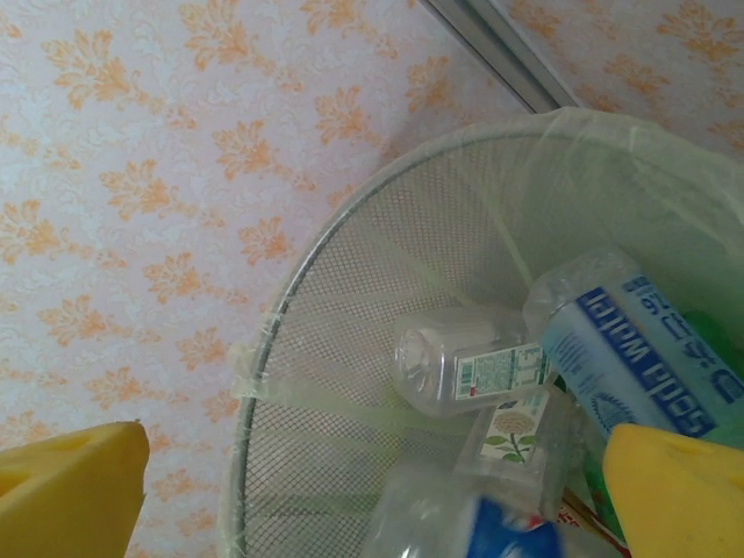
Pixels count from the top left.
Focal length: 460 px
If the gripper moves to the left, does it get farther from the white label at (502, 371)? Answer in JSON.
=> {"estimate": true}
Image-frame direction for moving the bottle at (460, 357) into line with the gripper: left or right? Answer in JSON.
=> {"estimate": "left"}
